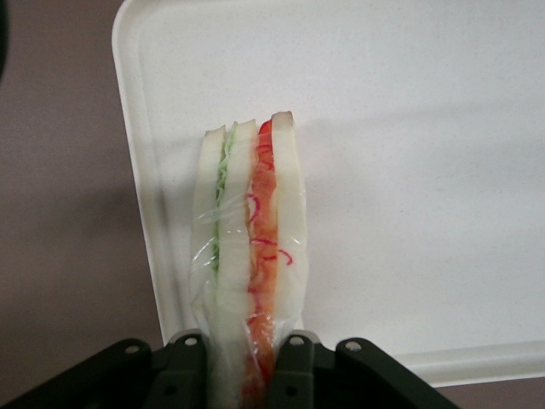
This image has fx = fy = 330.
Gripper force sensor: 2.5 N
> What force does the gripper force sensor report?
The gripper force sensor reports 2.5 N.
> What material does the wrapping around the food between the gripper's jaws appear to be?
It appears to be thin, clear plastic film.
> Which lies at the greater depth: the tray near (409, 129) or the wrapped sandwich near (249, 256)?
The tray.
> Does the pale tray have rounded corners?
Yes, the visible corner of the tray is rounded.
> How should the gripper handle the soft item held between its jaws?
It should apply a light, even grip so that the soft item is not crushed.
